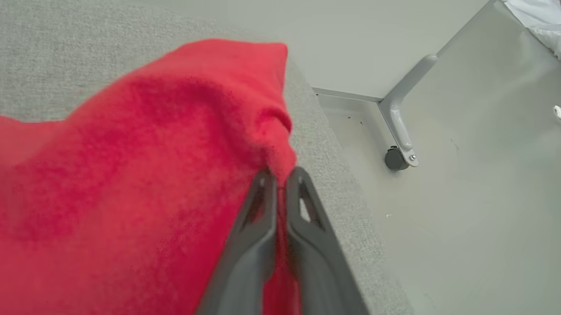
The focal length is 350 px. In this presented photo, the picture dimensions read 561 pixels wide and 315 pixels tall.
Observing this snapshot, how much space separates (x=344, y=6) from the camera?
63.5 centimetres

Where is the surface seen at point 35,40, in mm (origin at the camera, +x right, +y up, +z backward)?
(-154, 74, -209)

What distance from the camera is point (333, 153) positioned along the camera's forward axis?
0.918 ft

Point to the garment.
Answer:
(29, 235)

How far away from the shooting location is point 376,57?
796 millimetres

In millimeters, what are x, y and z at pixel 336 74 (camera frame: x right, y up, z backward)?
(130, 194, -817)

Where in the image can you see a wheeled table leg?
(401, 129)

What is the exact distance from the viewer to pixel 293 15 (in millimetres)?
644

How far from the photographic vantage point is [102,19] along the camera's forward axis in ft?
0.81

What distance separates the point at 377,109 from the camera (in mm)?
928

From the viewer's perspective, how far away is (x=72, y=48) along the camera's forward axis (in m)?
0.22

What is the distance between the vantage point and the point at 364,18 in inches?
26.49
